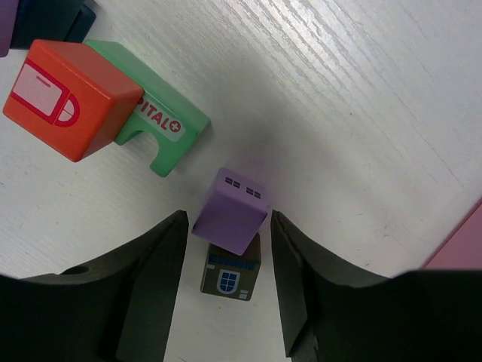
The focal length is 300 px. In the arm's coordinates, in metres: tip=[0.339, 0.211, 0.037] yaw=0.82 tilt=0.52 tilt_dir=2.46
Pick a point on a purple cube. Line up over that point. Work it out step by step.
Purple cube: at (233, 214)
Spot straight below the gripper: (228, 218)
Error right in the picture ≈ 0.002 m
Error up in the picture ≈ 0.003 m
Picture right, in the arm's axes = (cos(yaw), sin(yaw)) = (cos(0.82), sin(0.82)) = (0.682, 0.731)
Picture up, in the arm's axes = (-sin(yaw), cos(yaw)) = (-0.731, 0.682)
Move = error right × picture right + error up × picture up = 0.002 × (0.682, 0.731) + 0.003 × (-0.731, 0.682) = (-0.001, 0.004) m
Target = tip + move = (0.339, 0.211) + (-0.001, 0.004) = (0.338, 0.215) m
Length of the move = √((-0.001)² + 0.004²) = 0.004 m
Lined up before moving (within 0.02 m)? 0.004 < 0.02, so yes
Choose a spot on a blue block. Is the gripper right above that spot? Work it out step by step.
Blue block: at (86, 18)
Spot straight below the gripper: (228, 218)
Error right in the picture ≈ -0.066 m
Error up in the picture ≈ 0.091 m
Picture right, in the arm's axes = (cos(yaw), sin(yaw)) = (cos(0.82), sin(0.82)) = (0.682, 0.731)
Picture up, in the arm's axes = (-sin(yaw), cos(yaw)) = (-0.731, 0.682)
Move = error right × picture right + error up × picture up = -0.066 × (0.682, 0.731) + 0.091 × (-0.731, 0.682) = (-0.112, 0.014) m
Target = tip + move = (0.339, 0.211) + (-0.112, 0.014) = (0.227, 0.225) m
Length of the move = √((-0.112)² + 0.014²) = 0.113 m
Lined up (within 0.02 m)? 0.113 ≥ 0.02, so no
